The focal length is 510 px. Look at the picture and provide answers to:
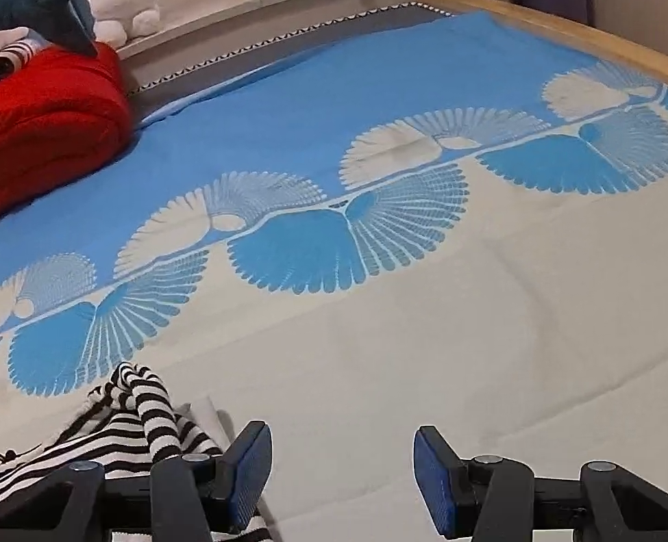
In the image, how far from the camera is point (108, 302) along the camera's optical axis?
541 mm

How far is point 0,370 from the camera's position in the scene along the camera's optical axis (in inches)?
19.75

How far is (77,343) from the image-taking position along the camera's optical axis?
0.499 m

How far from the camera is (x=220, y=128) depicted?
890 mm

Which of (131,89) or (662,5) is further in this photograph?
(131,89)

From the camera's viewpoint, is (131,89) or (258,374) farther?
(131,89)

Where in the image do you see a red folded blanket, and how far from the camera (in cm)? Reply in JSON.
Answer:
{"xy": [6, 151], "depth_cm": 84.8}

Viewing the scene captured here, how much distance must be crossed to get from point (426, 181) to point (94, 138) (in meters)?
0.698

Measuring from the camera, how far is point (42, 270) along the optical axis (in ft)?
2.176

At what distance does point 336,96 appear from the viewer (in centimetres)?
85.3

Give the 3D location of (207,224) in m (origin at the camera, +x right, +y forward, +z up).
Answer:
(-0.154, 0.612, 0.059)

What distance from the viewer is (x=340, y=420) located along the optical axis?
0.338 meters

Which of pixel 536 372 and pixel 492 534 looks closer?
pixel 492 534

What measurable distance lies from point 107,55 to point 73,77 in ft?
0.794

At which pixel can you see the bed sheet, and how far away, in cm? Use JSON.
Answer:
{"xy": [554, 322], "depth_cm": 35.2}

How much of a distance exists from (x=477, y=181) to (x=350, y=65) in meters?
0.574

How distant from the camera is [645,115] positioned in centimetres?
55.3

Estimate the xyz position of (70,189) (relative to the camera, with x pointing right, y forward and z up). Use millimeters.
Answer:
(-514, 903, 168)

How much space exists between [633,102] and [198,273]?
0.602 metres
